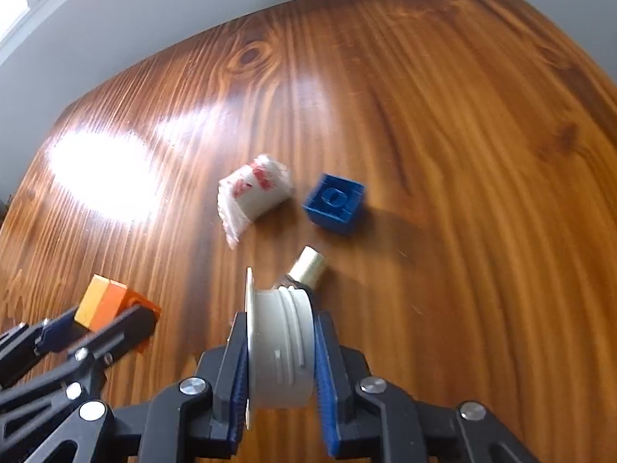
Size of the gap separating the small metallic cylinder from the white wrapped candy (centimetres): 4 cm
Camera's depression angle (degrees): 56 degrees
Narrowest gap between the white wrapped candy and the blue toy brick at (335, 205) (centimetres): 2 cm
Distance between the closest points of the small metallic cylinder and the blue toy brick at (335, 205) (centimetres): 2 cm
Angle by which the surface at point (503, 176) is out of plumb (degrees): 90 degrees
